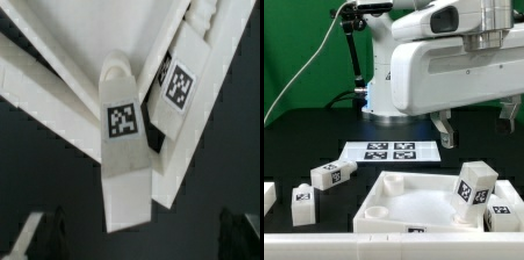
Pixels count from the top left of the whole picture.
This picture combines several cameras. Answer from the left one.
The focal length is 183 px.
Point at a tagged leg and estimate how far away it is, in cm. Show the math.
Pixel: (125, 145)
Endpoints: (101, 142), (146, 141)
Span in the image = √((146 − 101)² + (142 − 141)²) = 45 px
True span ≈ 3.0 cm
Depth = focal length × true span / span in the image = 183 × 3.0 / 45 = 12.2 cm
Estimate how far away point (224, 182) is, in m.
0.243
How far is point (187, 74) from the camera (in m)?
0.177
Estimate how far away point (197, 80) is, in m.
0.179
